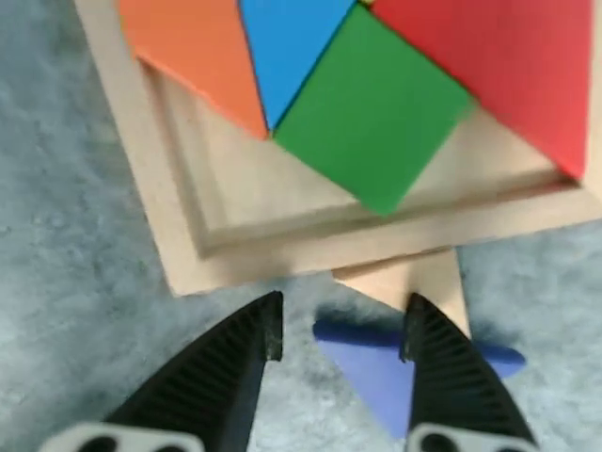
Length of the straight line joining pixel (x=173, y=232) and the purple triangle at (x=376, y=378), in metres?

about 0.078 m

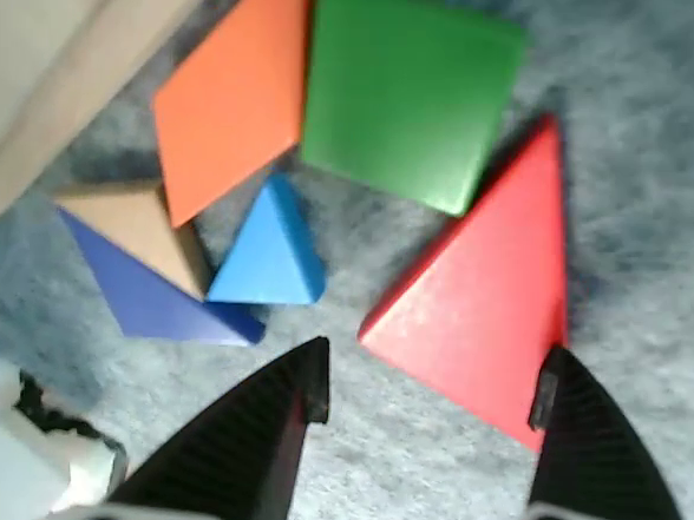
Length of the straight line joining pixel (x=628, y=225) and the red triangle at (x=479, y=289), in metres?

about 0.031 m

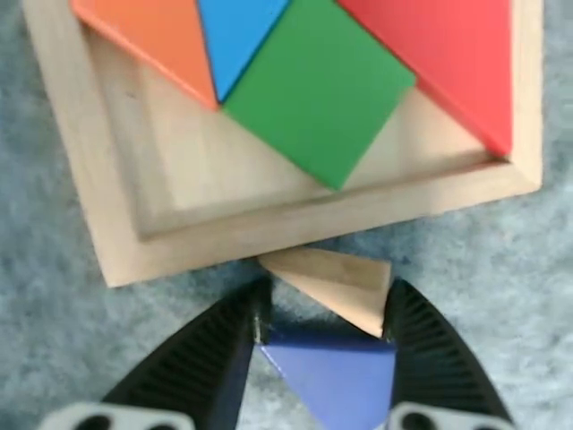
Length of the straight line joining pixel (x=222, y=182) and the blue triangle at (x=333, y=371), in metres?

about 0.064 m

